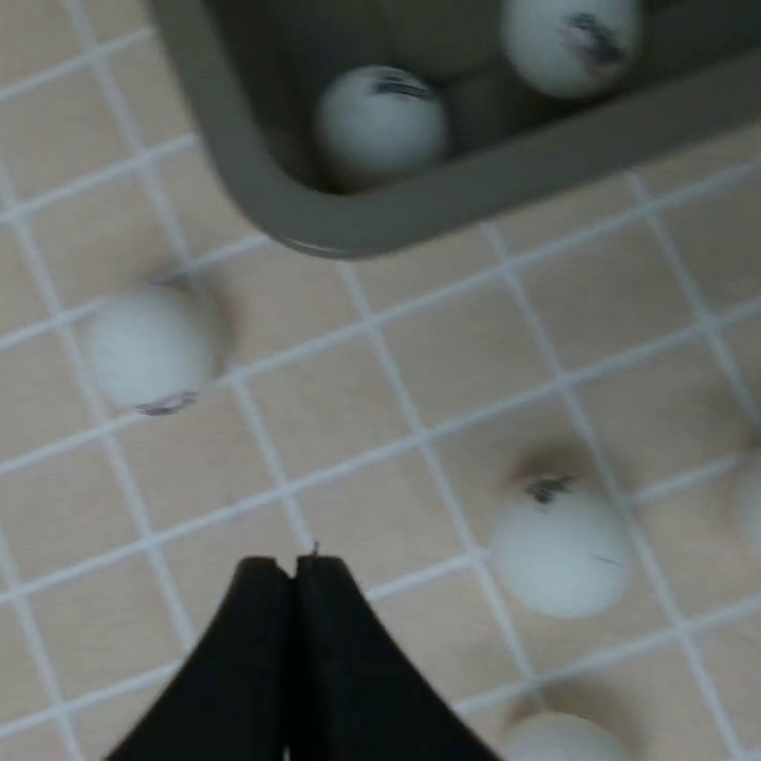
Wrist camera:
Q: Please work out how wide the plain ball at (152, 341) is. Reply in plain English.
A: I'd say 3.8 cm.
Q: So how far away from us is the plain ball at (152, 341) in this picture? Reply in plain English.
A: Looks like 27.4 cm.
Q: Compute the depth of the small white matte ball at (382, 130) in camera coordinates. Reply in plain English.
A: It's about 27.4 cm away.
